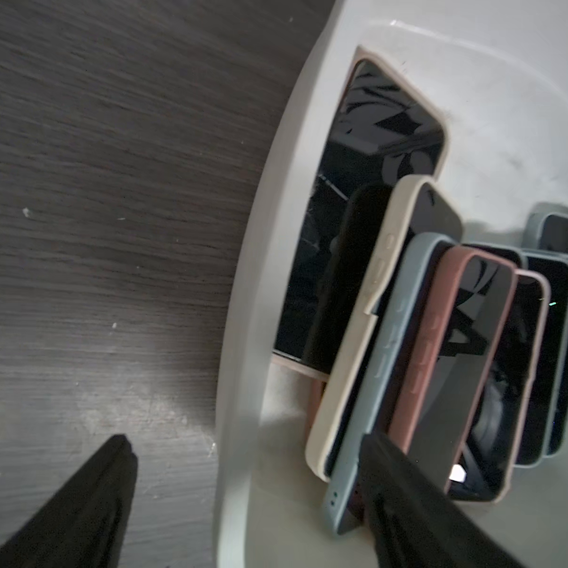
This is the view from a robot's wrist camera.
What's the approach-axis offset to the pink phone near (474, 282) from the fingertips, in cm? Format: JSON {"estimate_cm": 8.0}
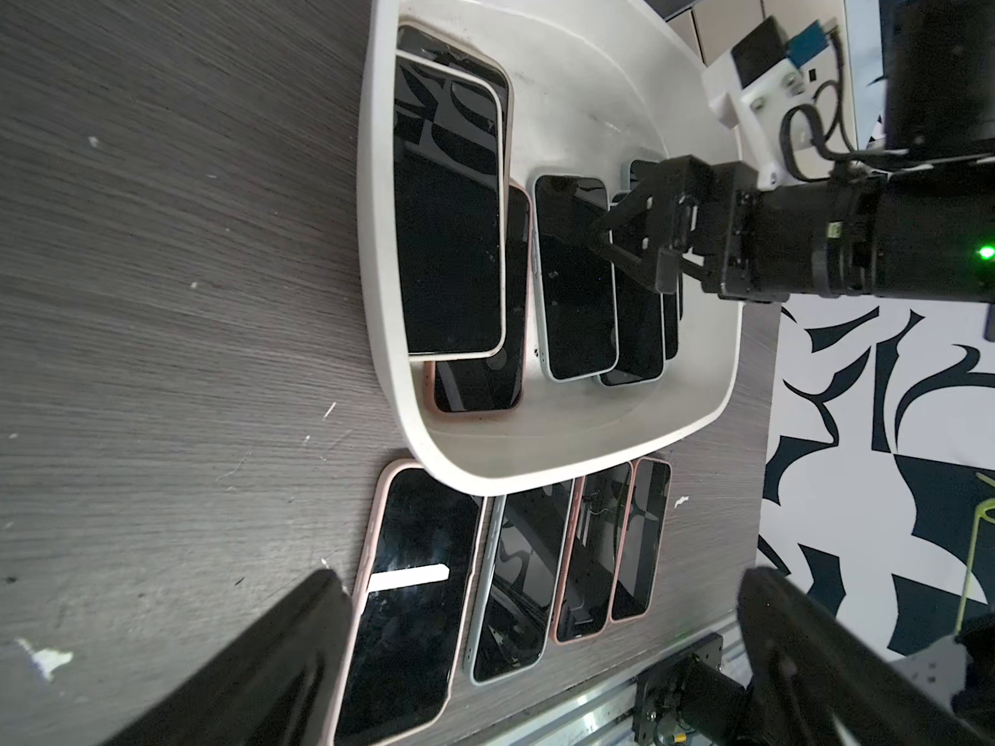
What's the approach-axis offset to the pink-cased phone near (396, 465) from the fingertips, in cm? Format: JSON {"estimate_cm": 13.3}
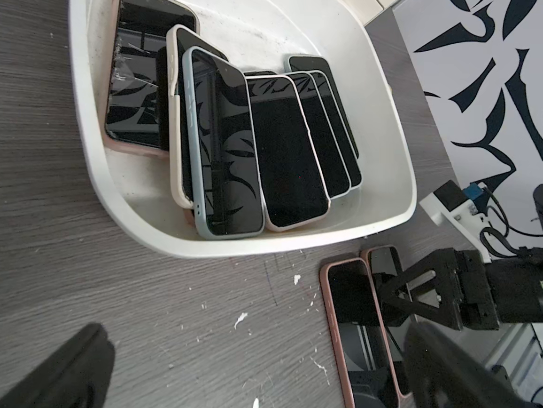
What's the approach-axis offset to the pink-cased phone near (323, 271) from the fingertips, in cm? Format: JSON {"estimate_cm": 18.6}
